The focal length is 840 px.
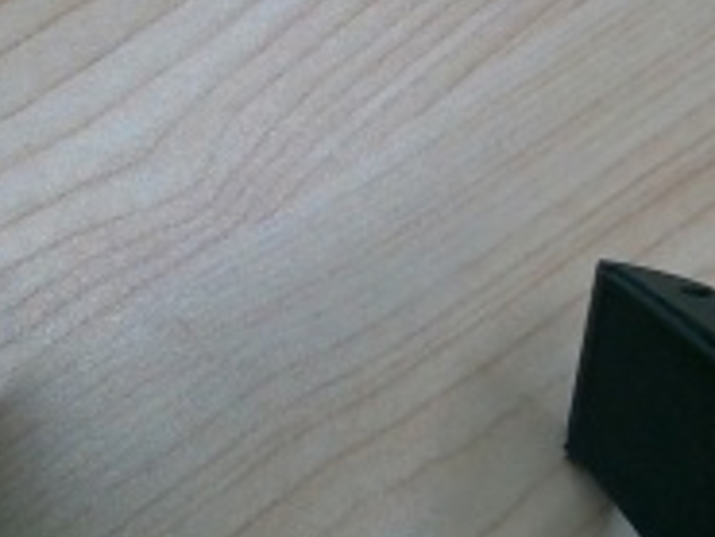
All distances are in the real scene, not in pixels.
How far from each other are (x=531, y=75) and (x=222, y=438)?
7.5 cm

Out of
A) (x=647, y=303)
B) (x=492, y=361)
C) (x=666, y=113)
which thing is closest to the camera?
(x=647, y=303)

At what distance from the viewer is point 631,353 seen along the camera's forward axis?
3.38 inches

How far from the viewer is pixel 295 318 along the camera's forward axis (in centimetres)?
10.9

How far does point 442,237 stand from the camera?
119mm

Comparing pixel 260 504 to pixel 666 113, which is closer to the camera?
pixel 260 504

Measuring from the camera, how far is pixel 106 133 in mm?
119

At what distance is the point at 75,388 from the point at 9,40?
0.196ft

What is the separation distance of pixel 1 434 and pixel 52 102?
5.2 cm

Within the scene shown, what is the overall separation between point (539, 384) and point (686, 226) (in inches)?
1.35

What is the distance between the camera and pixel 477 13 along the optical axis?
0.463 feet

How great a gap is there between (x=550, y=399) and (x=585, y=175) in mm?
36

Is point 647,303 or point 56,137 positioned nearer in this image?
point 647,303

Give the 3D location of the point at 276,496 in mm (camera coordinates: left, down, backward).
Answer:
(10, 27, -98)

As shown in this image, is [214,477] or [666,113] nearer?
[214,477]

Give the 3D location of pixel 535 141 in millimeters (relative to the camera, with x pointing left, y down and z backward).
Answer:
(-25, -18, -130)

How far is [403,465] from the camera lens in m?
0.102

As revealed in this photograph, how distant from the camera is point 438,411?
10.6 cm

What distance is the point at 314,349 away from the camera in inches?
4.24

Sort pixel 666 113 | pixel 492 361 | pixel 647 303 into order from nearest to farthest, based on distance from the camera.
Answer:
pixel 647 303 → pixel 492 361 → pixel 666 113

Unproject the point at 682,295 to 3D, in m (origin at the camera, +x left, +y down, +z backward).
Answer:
(-0.030, 0.003, -0.085)

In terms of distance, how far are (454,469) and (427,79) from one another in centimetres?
6.1

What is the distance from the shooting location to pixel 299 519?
0.097m
